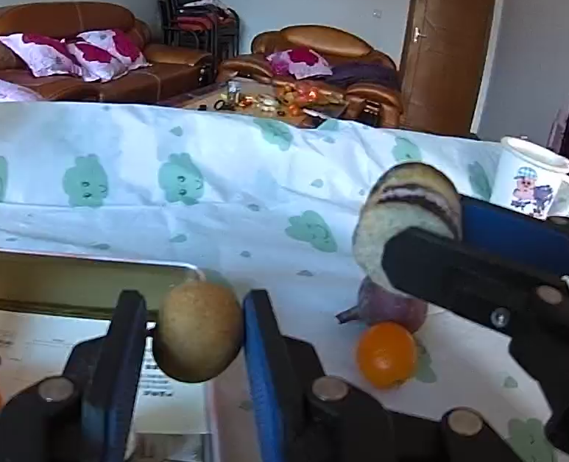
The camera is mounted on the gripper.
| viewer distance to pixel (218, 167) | 44.9 cm |
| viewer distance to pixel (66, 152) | 38.9 cm |
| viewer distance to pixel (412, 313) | 27.0 cm |
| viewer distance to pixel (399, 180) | 13.2 cm |
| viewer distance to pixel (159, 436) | 19.2 cm |
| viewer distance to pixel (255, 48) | 398.2 cm |
